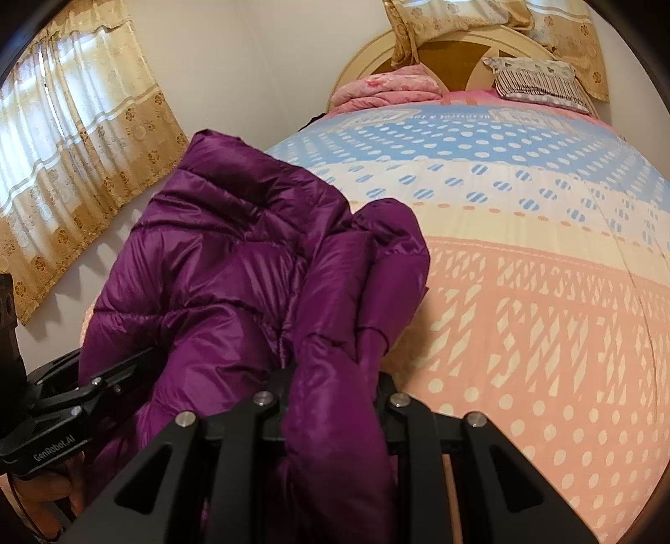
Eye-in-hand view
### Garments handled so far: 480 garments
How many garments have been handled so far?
480 garments

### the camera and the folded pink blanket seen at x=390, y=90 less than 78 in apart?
Yes.

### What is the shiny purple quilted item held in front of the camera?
A puffer jacket

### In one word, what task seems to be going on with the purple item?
Folding

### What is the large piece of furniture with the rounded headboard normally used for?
It is used for sleeping and resting on.

